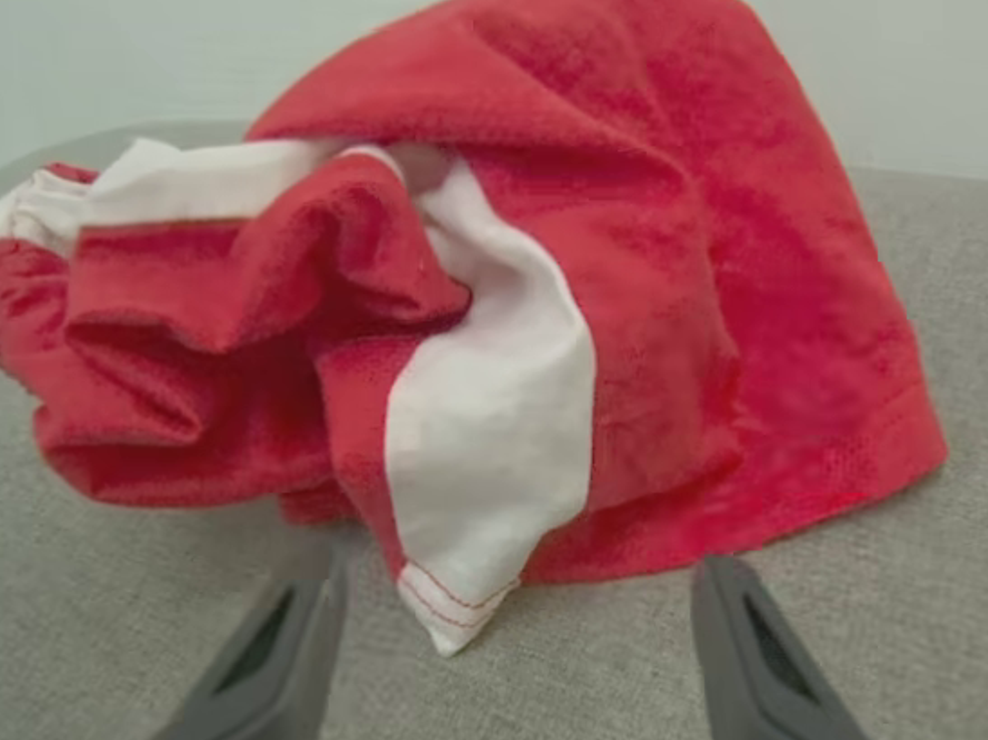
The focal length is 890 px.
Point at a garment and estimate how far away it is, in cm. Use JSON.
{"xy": [495, 316], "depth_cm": 16.3}
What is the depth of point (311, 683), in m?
0.091
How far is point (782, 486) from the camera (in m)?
0.203
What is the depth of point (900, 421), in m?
0.199
